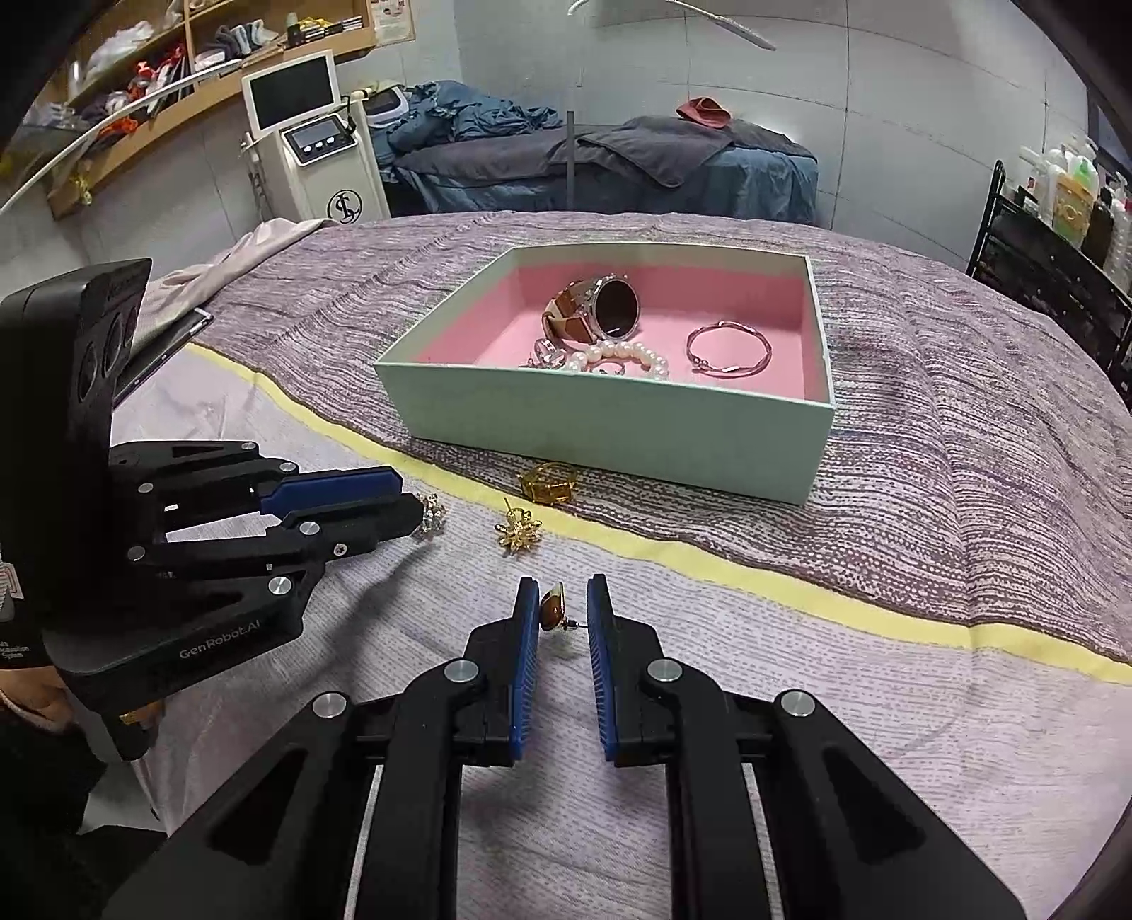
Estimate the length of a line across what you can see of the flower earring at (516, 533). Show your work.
True span ≈ 1.9 cm
Opposite edges: (505, 551), (531, 513)
Span in pixels = √((531 − 505)² + (551 − 513)²) = 46 px
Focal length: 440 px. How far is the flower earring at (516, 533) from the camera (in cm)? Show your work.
Distance from the camera = focal length × true span ÷ span in pixels = 440 × 1.9 ÷ 46 = 18.2 cm
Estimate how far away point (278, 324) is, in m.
0.349
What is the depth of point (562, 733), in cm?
11.2
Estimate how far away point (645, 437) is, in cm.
15.9
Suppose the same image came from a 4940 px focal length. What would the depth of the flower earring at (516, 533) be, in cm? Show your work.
Distance from the camera = focal length × true span ÷ span in pixels = 4940 × 1.9 ÷ 46 = 204.0 cm
